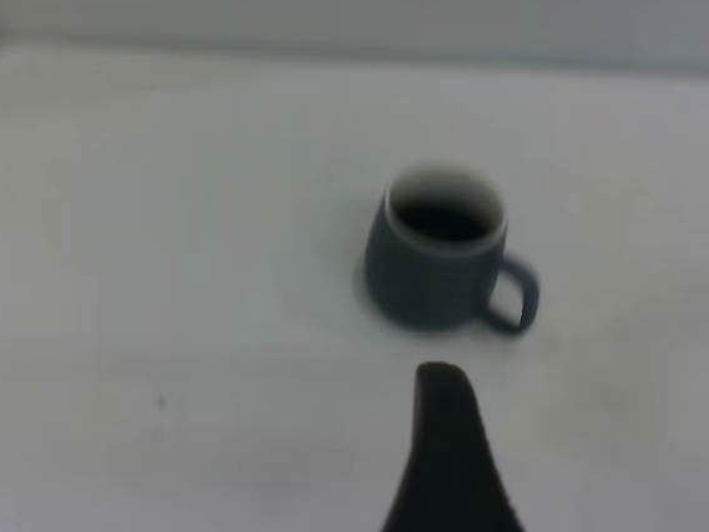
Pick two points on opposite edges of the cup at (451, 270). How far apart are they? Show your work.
Physical size ≈ 10.8 cm
Edge pixels: (448, 327), (457, 172)
Size in pixels = √((457 - 448)² + (327 - 172)²) = 155 px
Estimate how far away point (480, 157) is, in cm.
66.4
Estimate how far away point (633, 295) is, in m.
0.565
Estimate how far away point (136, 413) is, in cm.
48.4
